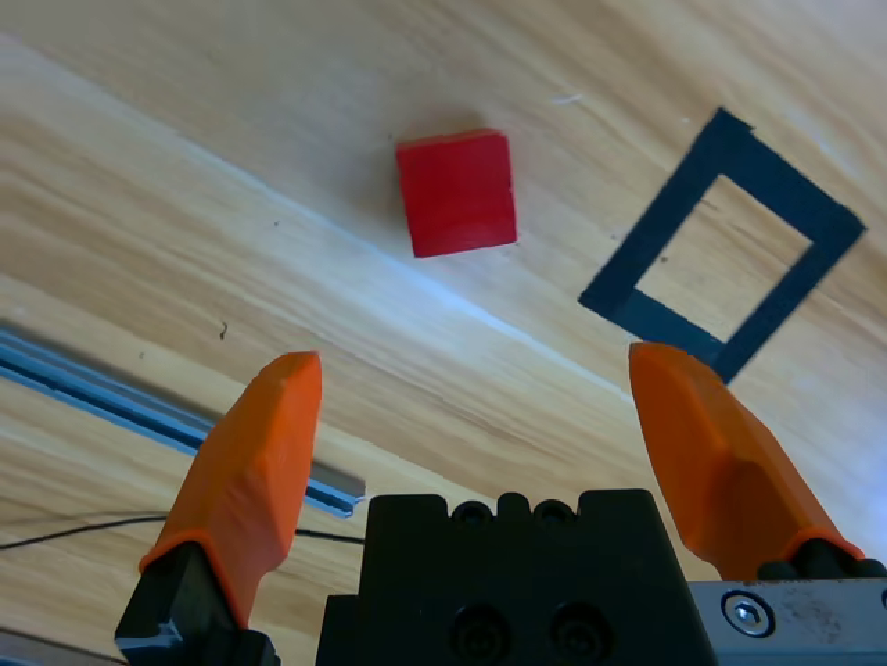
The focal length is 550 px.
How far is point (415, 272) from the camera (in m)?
0.249
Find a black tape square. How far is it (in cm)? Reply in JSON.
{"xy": [667, 217], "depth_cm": 25.0}
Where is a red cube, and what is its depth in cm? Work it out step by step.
Location: (456, 190)
Edge pixels: (402, 199), (513, 181)
Size in pixels = sqrt((513 - 402)**2 + (199 - 181)**2) = 112 px
Actual size ~ 4.1 cm
Depth = focal length * actual size / size in pixels = 550 * 4.1 / 112 = 20.1 cm
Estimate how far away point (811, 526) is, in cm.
8.3
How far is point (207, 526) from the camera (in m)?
0.083
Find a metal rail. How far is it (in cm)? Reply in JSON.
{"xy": [153, 410], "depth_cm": 25.2}
